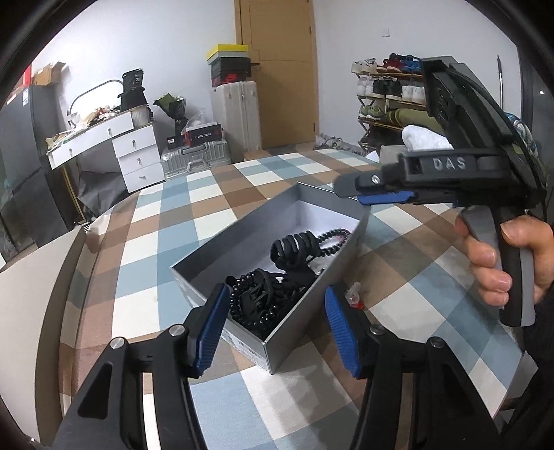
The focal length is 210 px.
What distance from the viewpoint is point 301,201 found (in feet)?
0.89

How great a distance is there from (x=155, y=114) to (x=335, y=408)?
210.4 cm

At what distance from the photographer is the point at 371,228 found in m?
0.28

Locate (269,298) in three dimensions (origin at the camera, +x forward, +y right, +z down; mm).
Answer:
(168, -6, 51)

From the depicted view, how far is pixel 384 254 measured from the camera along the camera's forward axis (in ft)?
0.79

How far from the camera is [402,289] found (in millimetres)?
194

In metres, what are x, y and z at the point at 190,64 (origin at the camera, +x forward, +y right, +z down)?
(1.309, -0.771, -1.527)

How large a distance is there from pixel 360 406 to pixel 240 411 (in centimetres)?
8.8

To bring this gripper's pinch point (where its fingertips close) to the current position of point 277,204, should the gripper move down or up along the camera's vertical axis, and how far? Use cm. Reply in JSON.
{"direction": "up", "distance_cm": 7.1}

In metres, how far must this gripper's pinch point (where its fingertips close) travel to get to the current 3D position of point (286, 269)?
0.08

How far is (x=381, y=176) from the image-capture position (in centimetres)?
12.7

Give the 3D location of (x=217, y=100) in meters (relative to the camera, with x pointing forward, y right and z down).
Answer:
(1.414, -0.479, -1.091)

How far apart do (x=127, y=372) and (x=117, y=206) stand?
0.47 meters

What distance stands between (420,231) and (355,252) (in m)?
0.14

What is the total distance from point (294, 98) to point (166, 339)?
2438mm

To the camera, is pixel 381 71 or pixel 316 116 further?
pixel 316 116

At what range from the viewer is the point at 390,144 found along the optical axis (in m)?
1.37

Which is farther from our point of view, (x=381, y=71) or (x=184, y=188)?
(x=381, y=71)

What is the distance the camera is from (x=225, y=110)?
4.413 ft

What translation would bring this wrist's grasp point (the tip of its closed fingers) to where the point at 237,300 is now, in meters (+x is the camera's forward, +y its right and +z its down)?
(0.045, -0.034, 0.020)

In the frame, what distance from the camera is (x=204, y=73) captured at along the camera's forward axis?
4.654ft

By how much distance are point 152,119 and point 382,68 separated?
1783 millimetres

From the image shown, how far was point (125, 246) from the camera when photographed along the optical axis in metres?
0.28

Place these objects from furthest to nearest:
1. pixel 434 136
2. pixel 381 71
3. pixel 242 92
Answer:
pixel 242 92 → pixel 381 71 → pixel 434 136

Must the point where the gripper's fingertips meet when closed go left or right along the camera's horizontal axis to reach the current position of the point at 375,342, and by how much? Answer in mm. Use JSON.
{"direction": "right", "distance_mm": 38}

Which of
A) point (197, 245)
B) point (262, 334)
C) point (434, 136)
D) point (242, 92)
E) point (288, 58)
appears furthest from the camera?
point (288, 58)

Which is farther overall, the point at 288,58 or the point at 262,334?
the point at 288,58
